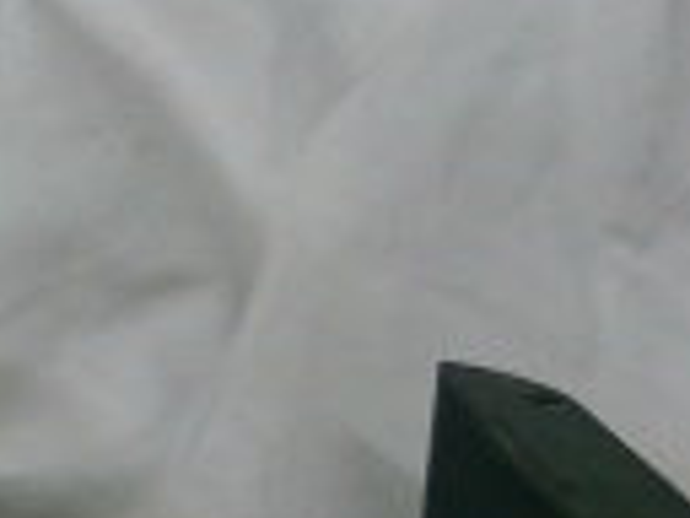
> Could you estimate how far the surface at (299, 326) is from the camera?
approximately 12.0 centimeters
> what depth is the surface at (498, 126) at
approximately 14.3 centimeters
> Depth to the surface at (293, 218), please.
approximately 12.9 centimeters
